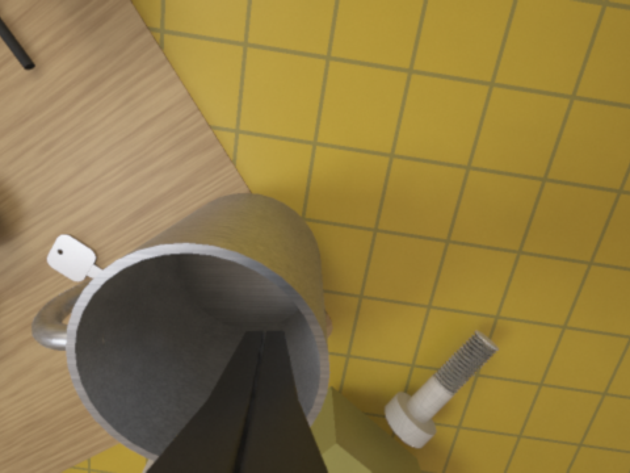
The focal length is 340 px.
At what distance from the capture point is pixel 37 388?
0.756 feet

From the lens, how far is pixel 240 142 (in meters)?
0.191

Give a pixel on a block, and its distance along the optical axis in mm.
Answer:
(357, 440), 209 mm

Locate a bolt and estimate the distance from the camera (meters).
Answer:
(437, 392), 0.212 meters

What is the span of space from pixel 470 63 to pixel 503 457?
26.4 centimetres

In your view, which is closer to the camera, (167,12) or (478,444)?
(167,12)

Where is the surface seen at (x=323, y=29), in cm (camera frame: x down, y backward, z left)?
(-10.5, -17.6, -0.4)

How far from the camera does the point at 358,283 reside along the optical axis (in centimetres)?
21.5

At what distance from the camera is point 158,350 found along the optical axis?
0.160 metres

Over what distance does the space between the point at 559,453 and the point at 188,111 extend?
0.336 meters

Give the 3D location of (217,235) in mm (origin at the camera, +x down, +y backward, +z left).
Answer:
(0, -111, 32)

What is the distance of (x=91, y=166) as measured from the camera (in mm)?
190

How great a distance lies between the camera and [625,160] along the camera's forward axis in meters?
0.197

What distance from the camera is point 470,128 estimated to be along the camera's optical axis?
19.1 centimetres

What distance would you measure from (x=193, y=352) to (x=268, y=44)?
0.165m

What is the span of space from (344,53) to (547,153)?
0.124 m

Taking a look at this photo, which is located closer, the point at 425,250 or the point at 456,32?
the point at 456,32

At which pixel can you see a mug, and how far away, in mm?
[190,317], 197 mm

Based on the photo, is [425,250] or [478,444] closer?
[425,250]

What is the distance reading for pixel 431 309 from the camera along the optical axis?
22.1cm

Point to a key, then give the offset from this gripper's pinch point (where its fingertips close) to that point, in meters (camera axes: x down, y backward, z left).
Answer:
(74, 258), offset (-0.021, -0.083, 0.129)
